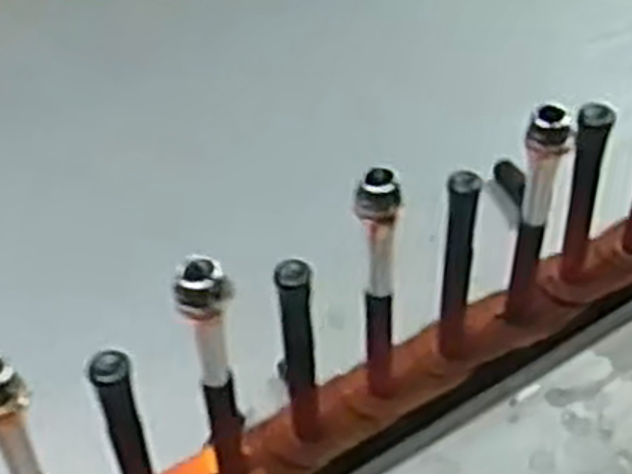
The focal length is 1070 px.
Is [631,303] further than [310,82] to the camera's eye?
No

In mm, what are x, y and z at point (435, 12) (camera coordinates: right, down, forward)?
(118, -222, 1046)

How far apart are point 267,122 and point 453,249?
0.34 meters

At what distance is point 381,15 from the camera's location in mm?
1046

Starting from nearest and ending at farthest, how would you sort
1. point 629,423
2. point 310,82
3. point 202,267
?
point 202,267 → point 629,423 → point 310,82

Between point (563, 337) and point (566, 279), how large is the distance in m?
0.04

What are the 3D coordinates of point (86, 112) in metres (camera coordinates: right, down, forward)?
(-0.201, -0.110, 0.944)

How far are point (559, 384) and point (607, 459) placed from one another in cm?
6.2

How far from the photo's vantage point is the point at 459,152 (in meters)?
0.85

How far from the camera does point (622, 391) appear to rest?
27.75 inches

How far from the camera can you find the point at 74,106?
0.95 meters

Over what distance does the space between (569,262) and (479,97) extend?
0.24 meters

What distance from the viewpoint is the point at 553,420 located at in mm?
685

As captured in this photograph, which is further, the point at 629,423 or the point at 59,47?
the point at 59,47

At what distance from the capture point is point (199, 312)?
504mm

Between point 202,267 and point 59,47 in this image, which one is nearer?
point 202,267

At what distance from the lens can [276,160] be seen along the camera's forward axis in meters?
0.88

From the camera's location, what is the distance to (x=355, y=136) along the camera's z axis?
0.89m

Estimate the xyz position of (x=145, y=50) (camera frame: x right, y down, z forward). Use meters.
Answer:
(-0.161, -0.176, 1.009)

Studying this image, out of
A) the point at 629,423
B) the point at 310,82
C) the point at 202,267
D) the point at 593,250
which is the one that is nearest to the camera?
the point at 202,267

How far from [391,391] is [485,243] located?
0.646 feet

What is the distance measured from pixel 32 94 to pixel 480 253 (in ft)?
1.42

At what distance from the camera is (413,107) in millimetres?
915
